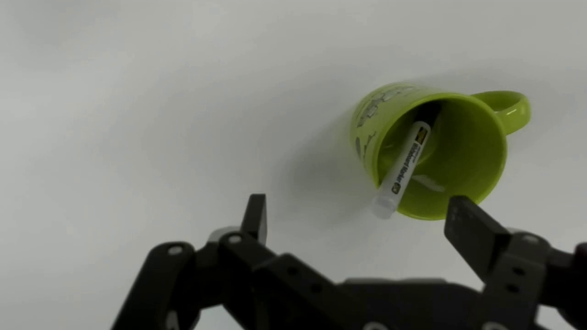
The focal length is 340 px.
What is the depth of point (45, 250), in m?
0.347
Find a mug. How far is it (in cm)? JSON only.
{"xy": [461, 162], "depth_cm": 25.4}
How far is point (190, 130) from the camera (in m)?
0.311
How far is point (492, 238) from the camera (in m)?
0.126
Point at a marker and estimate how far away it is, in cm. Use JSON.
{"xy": [394, 184], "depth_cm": 21.4}
